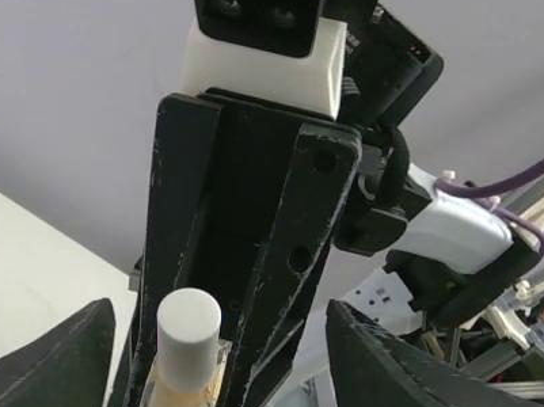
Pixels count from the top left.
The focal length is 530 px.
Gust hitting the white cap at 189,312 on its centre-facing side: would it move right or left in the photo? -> Left
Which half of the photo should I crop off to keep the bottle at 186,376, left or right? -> Right
